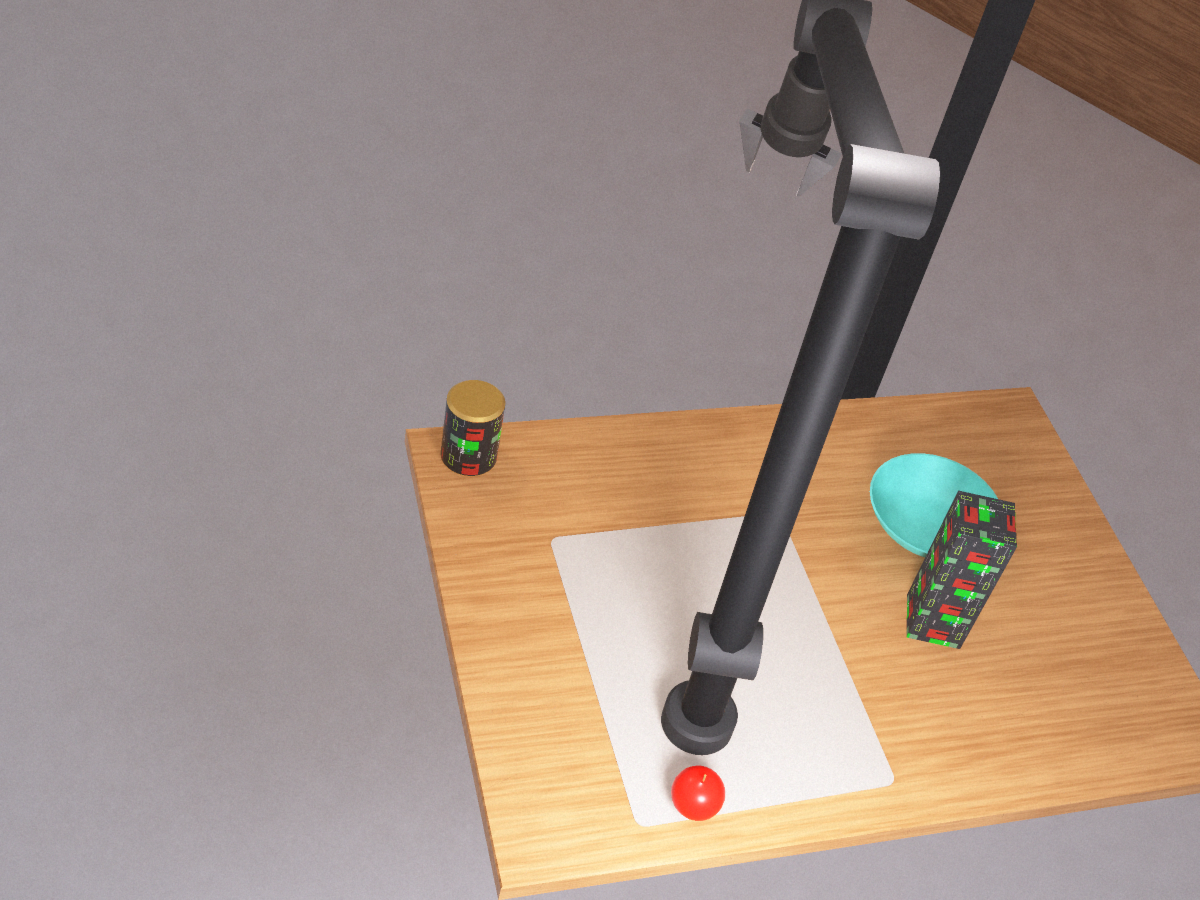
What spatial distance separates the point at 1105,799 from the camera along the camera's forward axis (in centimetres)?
179.7

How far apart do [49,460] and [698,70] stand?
221.9 cm

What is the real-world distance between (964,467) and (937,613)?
274 millimetres

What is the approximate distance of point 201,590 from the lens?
292.2 cm

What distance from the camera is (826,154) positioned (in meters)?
1.795

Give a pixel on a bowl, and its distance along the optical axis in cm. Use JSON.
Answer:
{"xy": [920, 496], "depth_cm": 207.1}

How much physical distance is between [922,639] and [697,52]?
9.573ft

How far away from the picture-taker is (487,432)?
75.61 inches

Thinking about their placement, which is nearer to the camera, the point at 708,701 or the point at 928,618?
the point at 708,701

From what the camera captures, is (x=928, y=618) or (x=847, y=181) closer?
(x=847, y=181)

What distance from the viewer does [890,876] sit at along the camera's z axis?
273.2 cm

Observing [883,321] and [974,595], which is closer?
[974,595]

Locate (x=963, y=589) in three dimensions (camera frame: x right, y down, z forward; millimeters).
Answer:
(434, 167, 1828)

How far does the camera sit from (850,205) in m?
1.204

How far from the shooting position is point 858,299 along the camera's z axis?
1278mm

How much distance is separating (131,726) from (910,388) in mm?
1918

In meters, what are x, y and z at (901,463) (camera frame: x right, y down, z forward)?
(0.406, 0.018, 2.060)

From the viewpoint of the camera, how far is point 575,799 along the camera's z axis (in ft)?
5.525
